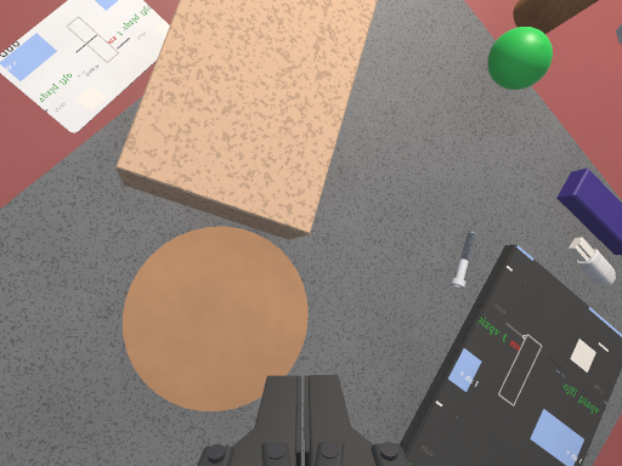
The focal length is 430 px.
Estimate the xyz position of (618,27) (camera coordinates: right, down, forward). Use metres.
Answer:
(0.271, -0.181, 0.382)

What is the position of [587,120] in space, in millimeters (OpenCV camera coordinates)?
(230, -94, 361)

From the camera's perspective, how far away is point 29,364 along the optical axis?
8.66 inches

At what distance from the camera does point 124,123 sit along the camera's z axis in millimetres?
244

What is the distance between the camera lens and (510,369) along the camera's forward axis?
0.30 metres

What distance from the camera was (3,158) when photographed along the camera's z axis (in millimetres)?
227

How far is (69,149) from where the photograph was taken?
0.778 ft

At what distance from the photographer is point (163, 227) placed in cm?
24.6

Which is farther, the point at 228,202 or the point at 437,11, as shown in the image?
the point at 437,11

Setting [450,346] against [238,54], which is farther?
[450,346]

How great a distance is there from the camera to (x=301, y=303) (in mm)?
263

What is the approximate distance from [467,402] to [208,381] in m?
0.17

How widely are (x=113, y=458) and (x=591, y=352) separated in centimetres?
32.7

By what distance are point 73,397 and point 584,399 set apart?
337mm

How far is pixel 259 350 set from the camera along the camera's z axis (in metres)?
0.25

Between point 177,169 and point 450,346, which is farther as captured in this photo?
point 450,346

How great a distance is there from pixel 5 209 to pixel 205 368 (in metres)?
0.13
